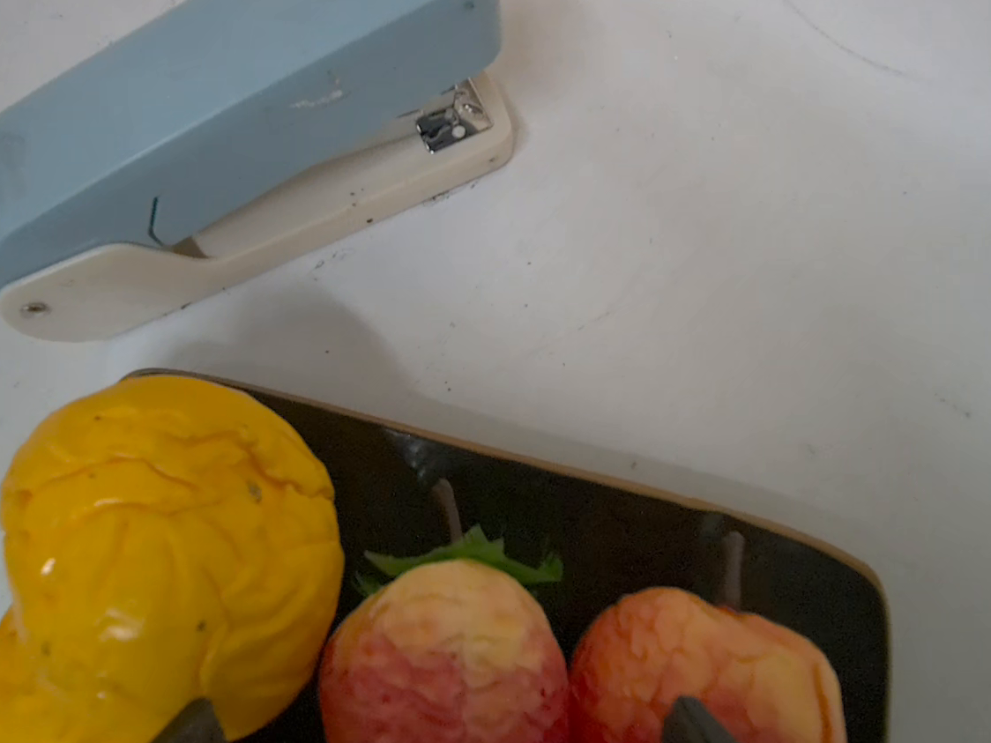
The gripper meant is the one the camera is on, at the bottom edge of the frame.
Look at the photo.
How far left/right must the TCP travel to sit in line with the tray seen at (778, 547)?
82 millimetres right

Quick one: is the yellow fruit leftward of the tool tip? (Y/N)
Y

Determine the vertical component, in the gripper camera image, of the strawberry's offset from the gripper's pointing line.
7 millimetres up

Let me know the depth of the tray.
Approximately 141 millimetres

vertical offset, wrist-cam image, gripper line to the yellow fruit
19 millimetres up

